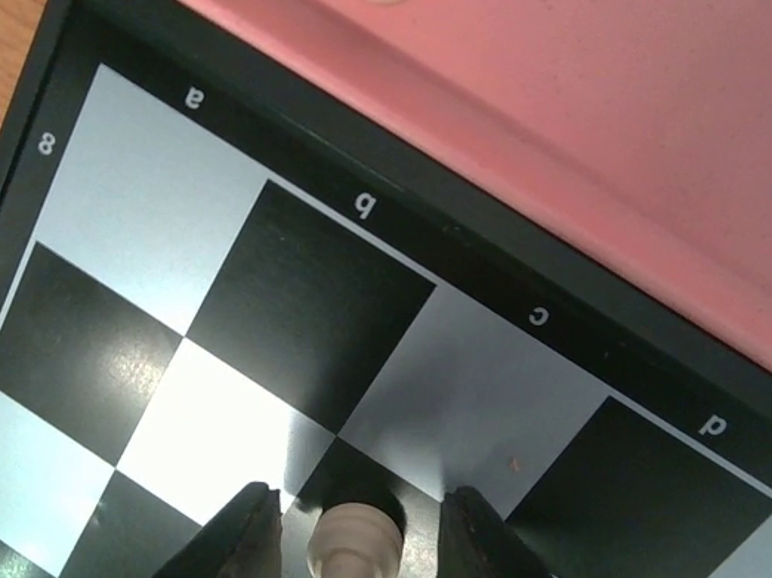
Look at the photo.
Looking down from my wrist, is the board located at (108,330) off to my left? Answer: Yes.
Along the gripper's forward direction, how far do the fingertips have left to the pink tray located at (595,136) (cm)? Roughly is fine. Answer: For the fingertips to be even with the pink tray located at (595,136), the arm must advance 3 centimetres.
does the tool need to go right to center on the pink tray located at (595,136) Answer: Yes.
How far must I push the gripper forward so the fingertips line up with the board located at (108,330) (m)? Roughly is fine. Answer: Along where the gripper points, the separation between its tips and the board located at (108,330) is 0.02 metres.
